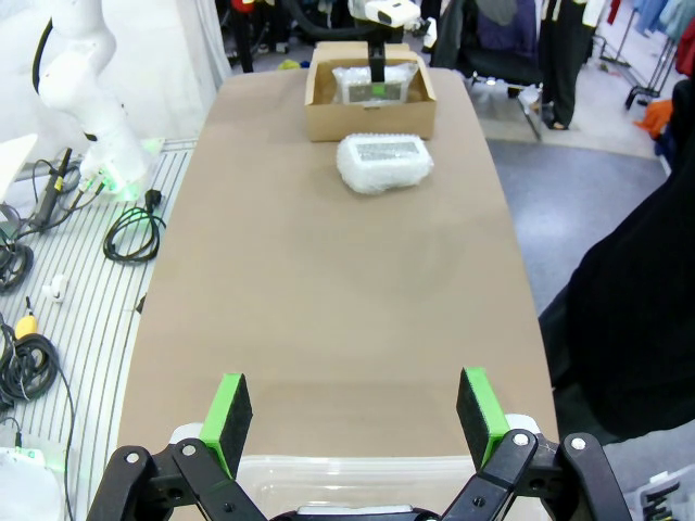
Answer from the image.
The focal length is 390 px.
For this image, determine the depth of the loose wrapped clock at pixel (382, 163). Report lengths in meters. In this image, the depth of the loose wrapped clock at pixel (382, 163) is roughly 0.620 m.
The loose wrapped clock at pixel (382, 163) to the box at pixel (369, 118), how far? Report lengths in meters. From the loose wrapped clock at pixel (382, 163) to the box at pixel (369, 118) it is 0.137 m.
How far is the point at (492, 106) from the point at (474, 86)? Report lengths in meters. As the crow flies, the point at (492, 106) to the point at (474, 86) is 0.256 m.
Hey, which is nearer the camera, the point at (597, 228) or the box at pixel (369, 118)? Weighing the point at (597, 228) against the box at pixel (369, 118) for camera distance, the nearer is the box at pixel (369, 118).
